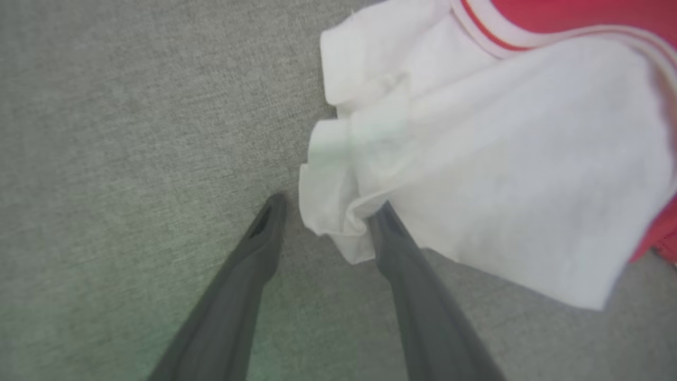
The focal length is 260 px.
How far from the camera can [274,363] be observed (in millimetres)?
92

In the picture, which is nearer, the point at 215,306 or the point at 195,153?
the point at 215,306

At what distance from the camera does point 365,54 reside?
0.312 feet

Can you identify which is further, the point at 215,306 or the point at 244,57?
the point at 244,57

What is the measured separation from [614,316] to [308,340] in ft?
0.420

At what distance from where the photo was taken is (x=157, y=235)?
9.1 cm

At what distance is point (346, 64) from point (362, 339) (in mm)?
101

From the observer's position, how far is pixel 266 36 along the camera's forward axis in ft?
0.315

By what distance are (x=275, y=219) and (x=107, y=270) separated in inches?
2.60

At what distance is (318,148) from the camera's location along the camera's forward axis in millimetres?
93

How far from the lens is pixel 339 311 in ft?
0.305

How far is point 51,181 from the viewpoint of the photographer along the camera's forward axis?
91 millimetres

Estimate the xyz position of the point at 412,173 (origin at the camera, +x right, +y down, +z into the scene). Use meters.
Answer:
(0.027, -0.003, 0.093)

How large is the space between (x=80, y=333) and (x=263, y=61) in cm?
12.1

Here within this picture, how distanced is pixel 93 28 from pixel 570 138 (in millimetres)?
192

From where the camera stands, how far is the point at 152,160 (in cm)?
9.2

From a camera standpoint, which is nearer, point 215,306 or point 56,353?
point 215,306

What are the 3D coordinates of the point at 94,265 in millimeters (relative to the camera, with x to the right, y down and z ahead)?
(-87, 30, 90)

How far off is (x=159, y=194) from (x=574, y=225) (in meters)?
0.158

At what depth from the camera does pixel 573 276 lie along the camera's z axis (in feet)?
0.324

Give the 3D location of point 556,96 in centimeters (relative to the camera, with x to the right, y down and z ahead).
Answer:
(8.7, -3.4, 9.9)
